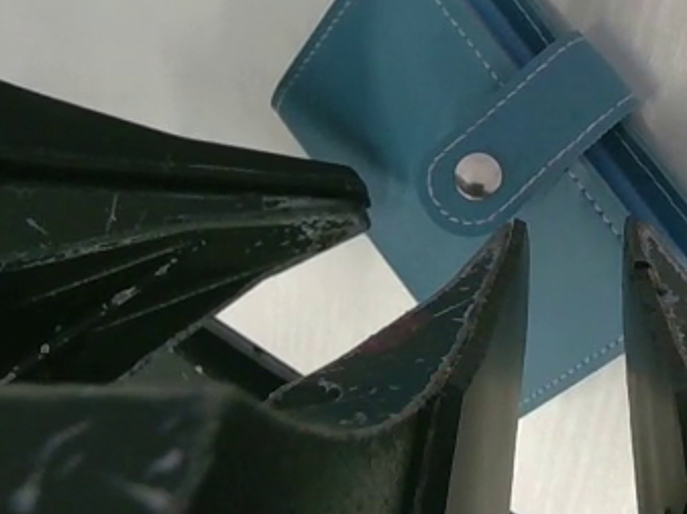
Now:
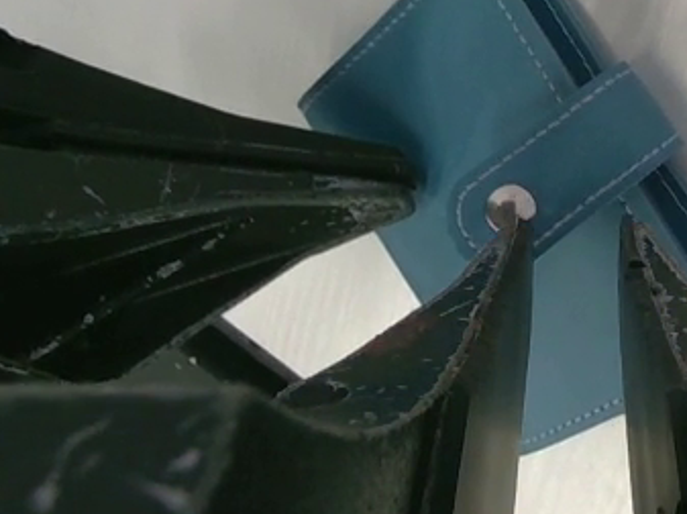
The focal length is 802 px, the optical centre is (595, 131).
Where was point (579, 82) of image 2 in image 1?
[534, 52]
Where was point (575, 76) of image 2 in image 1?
[531, 48]
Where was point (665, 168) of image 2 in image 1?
[622, 127]
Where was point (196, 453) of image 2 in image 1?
on the gripper
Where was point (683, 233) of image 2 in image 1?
[649, 192]
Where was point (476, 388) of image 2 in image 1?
on the gripper
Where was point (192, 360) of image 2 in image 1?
[197, 371]
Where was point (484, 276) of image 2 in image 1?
on the gripper
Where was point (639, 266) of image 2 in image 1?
on the gripper
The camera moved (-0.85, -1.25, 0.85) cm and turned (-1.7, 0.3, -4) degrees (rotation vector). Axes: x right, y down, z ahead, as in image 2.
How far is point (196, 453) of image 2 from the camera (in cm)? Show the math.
Match in image 1: it moves with the camera, so can't triangulate
Depth by eye ~ 3.2 cm
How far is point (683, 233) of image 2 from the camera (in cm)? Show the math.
Match in image 1: (649, 192)
Lens distortion: small
Without the rotation = (649, 192) rotated by (1.7, -0.3, 4) degrees = (641, 172)
Disparity in y = 172 - 233 = -61 px
Pixels from centre = 172 - 131 = 41 px
Depth = (focal length * move down - pixels from centre * move ahead) / disparity = (802 * (-1.25) - 41 * 0.85) / (-61) = (-1002.5 - 34.85) / (-61) = -1037.35 / (-61) = 17.0 cm
